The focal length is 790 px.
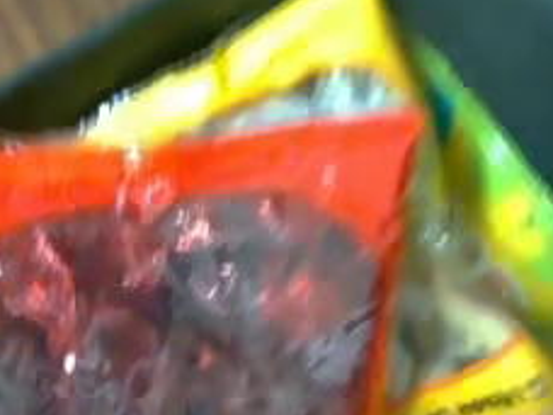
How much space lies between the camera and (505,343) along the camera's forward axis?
0.555 feet

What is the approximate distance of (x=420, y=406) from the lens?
0.165 meters

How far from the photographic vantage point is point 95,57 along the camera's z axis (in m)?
0.162

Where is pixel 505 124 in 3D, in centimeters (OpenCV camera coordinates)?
(5.4, -2.0, 20.1)

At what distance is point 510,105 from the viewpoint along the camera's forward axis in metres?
0.196

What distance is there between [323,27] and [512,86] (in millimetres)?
45

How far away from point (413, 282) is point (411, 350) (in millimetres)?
15

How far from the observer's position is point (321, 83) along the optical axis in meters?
0.186

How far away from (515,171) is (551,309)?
36 millimetres

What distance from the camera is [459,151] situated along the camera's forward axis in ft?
0.710

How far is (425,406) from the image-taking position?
16.5 centimetres

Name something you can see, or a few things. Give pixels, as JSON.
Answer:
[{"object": "red packet", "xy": [154, 382]}]

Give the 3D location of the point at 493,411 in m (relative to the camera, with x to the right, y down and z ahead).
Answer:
(0.042, 0.041, 0.165)

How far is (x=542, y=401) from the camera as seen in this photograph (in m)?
0.167
